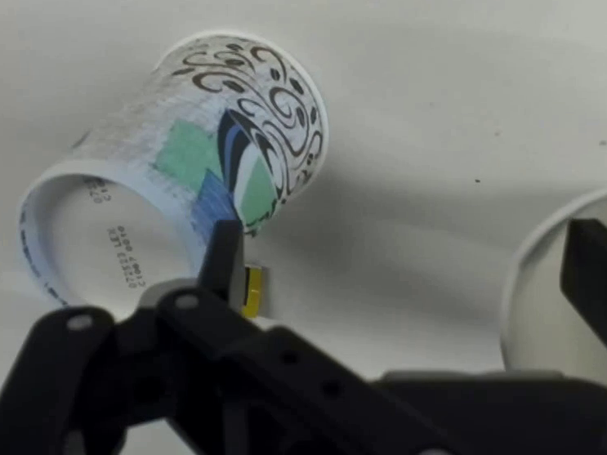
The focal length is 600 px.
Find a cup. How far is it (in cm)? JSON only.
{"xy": [209, 151], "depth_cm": 19.1}
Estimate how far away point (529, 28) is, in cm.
22.7
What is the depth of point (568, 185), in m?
0.250
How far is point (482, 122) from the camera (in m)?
0.248
